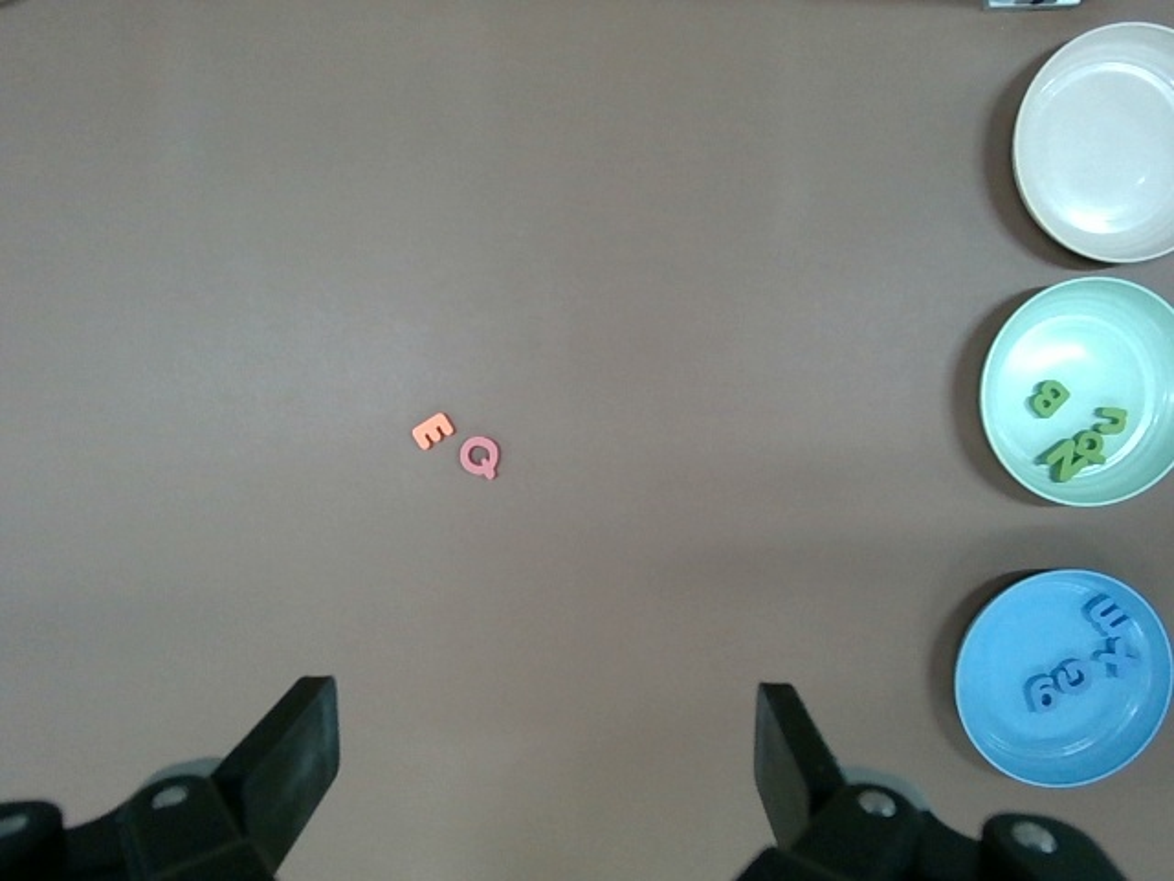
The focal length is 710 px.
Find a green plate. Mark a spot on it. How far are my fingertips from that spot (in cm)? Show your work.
Where the fingertips would meet: at (548, 717), depth: about 16.4 cm
Green plate: at (1094, 338), depth: about 63.0 cm
Forward = object depth - fingertip depth = 63.0 - 16.4 = 46.6 cm
Right of the fingertips: about 45.9 cm
Down from the fingertips: about -16.0 cm
Distance = sqrt(forward^2 + right^2 + down^2) = sqrt(46.6^2 + 45.9^2 + (-16.0)^2) = 67.3 cm
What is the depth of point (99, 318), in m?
0.600
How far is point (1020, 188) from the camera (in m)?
0.604
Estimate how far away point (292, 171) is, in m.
0.599
